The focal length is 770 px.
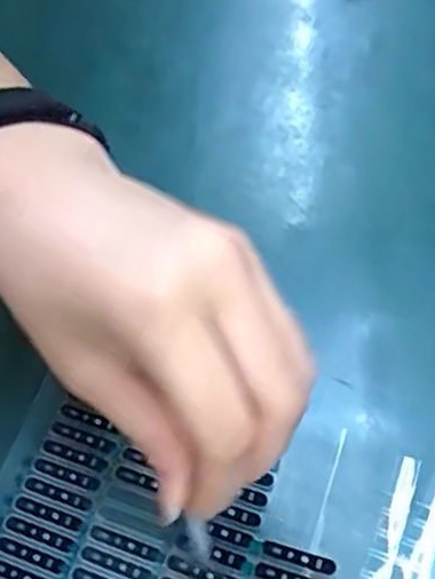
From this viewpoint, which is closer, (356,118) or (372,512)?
(372,512)

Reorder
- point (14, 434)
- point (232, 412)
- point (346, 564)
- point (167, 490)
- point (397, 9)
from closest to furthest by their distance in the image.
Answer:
point (232, 412) → point (167, 490) → point (346, 564) → point (14, 434) → point (397, 9)

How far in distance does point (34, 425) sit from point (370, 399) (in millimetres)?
159

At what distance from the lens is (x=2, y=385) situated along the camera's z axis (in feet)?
1.283

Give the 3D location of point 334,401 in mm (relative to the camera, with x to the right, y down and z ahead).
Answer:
(55, 52, 367)

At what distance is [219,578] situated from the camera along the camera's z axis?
330 millimetres

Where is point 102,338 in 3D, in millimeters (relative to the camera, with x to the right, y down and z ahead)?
(-29, 12, 195)

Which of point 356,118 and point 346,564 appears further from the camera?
point 356,118

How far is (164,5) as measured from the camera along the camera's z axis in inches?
19.98

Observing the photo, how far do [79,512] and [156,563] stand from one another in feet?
0.134

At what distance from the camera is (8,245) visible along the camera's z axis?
0.214 meters

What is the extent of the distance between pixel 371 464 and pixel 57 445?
143 mm

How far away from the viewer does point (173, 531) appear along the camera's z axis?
0.342m

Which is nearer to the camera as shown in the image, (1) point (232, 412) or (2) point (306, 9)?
(1) point (232, 412)

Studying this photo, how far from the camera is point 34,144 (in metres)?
0.238

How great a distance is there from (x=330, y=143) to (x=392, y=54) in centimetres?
8.7

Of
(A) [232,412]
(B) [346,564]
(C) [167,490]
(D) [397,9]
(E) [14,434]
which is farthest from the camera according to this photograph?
(D) [397,9]

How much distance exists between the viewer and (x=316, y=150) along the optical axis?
1.440 feet

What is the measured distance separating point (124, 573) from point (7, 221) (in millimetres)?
185

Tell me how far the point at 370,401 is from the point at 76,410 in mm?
139

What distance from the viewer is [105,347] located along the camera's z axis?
0.195 meters

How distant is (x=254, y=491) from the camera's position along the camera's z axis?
346 millimetres

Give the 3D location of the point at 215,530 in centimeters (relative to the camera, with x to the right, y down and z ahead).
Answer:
(-0.1, 10.3, 34.1)
